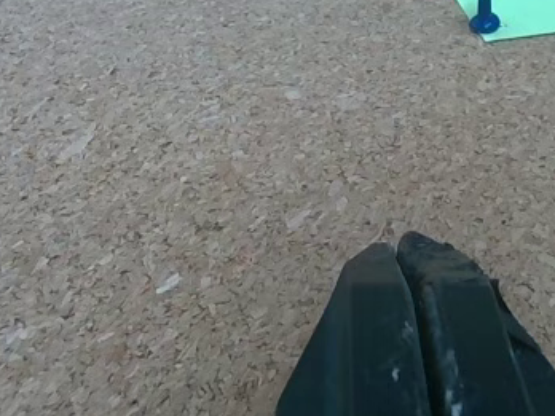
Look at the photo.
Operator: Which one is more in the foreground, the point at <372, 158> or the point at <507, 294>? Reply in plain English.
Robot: Looking at the point at <372, 158> and the point at <507, 294>, the camera sits closer to the point at <507, 294>.
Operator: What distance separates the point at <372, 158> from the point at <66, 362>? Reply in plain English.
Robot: The distance separating the point at <372, 158> and the point at <66, 362> is roughly 6.6 cm.
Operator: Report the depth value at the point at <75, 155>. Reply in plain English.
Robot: From the lens, the point at <75, 155> is about 13.1 cm away.
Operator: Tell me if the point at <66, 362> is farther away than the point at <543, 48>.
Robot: Nope.
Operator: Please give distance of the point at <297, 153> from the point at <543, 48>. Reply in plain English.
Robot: The vector from the point at <297, 153> to the point at <543, 48> has a length of 7.0 cm.
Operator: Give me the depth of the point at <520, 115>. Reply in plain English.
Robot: The point at <520, 115> is at a depth of 13.1 cm.
